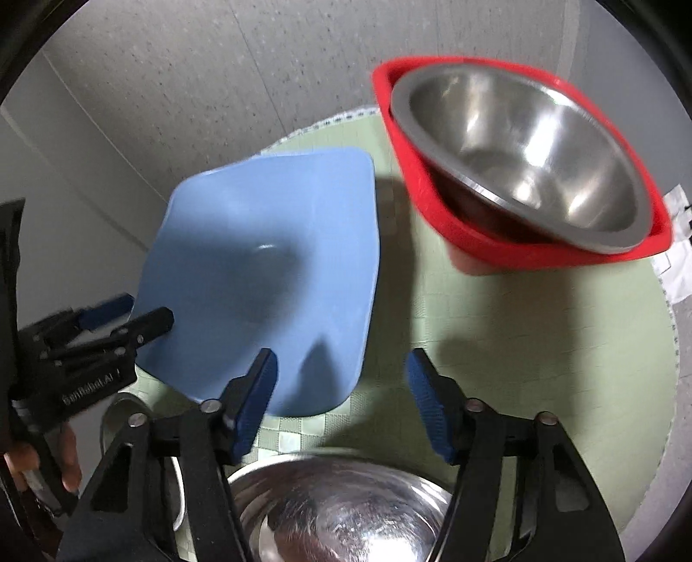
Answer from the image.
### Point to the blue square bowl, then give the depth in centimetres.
(268, 268), 21.8 cm

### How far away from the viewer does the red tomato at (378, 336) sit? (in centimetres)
red tomato not visible

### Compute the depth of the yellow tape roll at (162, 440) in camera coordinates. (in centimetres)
not in this picture

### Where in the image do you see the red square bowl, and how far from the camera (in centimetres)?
(476, 242), 10.3 cm

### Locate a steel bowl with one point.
(532, 143)

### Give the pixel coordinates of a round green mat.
(519, 346)

